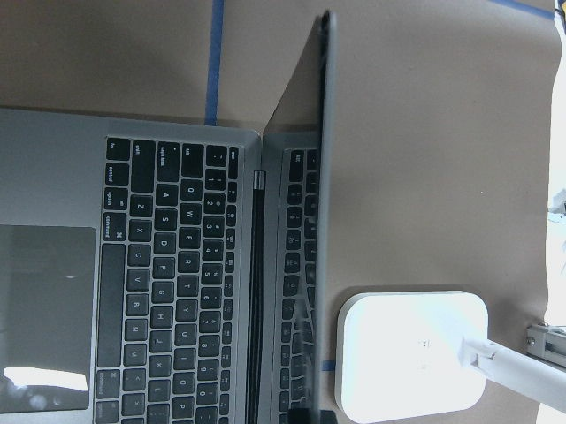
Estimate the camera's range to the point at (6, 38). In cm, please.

Roughly 30 cm

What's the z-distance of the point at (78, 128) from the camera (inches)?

Roughly 13 in

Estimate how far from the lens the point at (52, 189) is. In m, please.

Roughly 0.31 m

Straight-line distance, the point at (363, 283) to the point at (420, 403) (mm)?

Roughly 134 mm

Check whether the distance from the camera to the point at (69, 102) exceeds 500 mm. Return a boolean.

False

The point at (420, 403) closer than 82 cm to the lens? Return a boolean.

True

